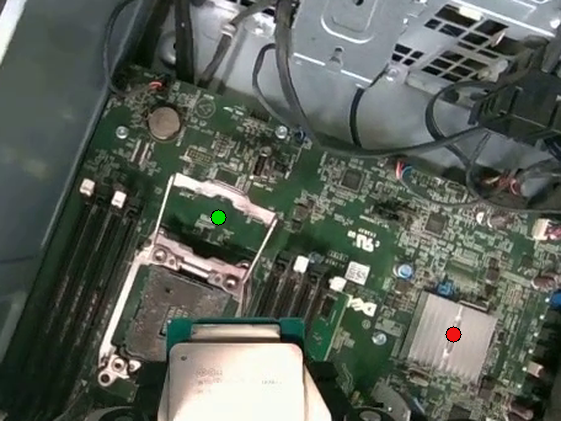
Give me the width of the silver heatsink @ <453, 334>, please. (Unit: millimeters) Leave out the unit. 46
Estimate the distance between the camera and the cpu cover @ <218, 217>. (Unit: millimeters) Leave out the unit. 306
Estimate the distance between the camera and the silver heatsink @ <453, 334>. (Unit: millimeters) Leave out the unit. 290
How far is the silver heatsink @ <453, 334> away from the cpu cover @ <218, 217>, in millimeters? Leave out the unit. 157
